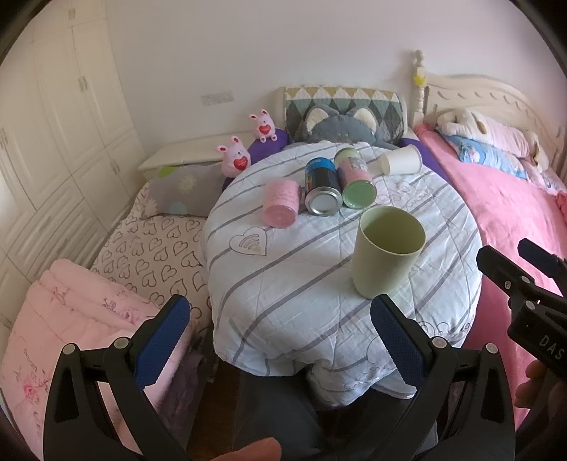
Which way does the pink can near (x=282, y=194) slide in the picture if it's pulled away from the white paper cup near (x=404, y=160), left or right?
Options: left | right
left
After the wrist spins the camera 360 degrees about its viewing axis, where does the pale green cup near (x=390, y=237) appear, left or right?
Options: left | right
right
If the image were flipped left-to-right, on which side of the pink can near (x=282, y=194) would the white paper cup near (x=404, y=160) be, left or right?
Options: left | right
left
